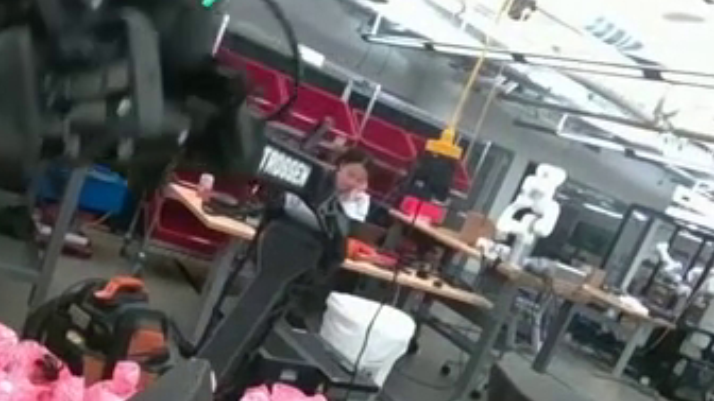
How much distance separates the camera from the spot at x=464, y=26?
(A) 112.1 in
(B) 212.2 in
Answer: (B) 212.2 in
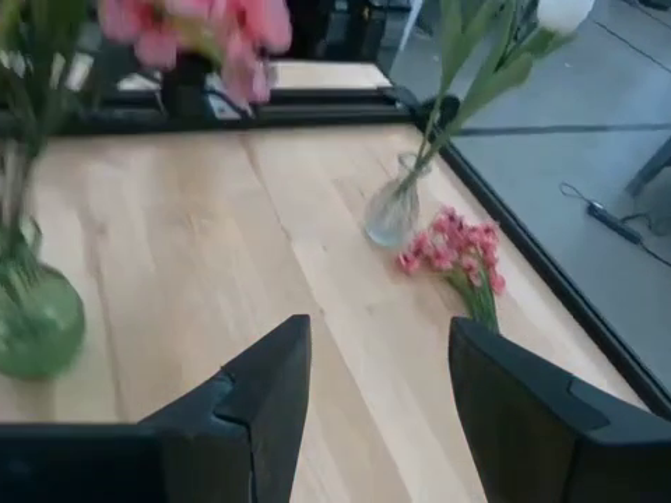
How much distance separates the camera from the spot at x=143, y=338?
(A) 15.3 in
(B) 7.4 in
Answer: (A) 15.3 in
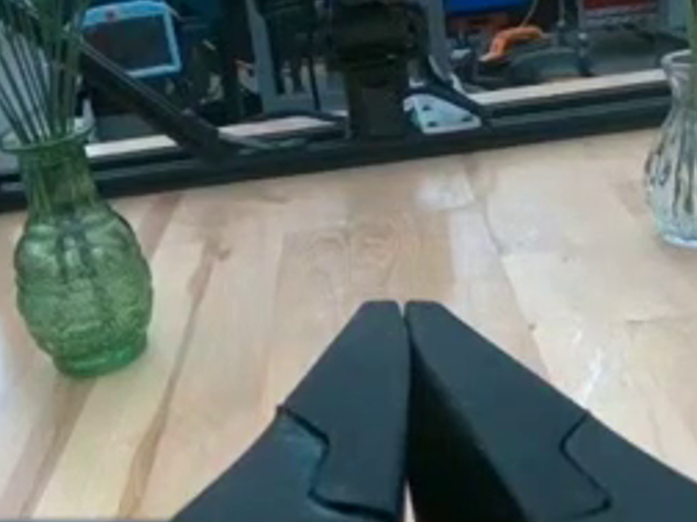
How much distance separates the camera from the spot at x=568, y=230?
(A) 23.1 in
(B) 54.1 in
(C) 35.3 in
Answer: (A) 23.1 in
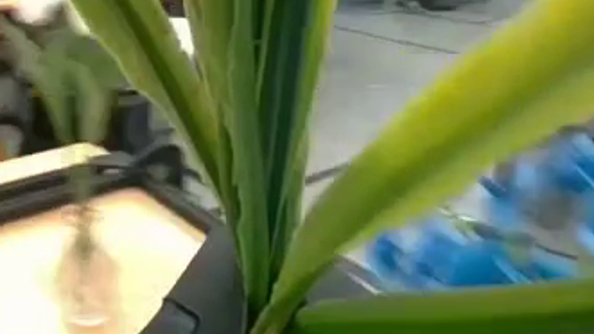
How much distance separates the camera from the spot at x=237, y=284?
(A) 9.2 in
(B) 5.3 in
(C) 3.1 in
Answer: (C) 3.1 in
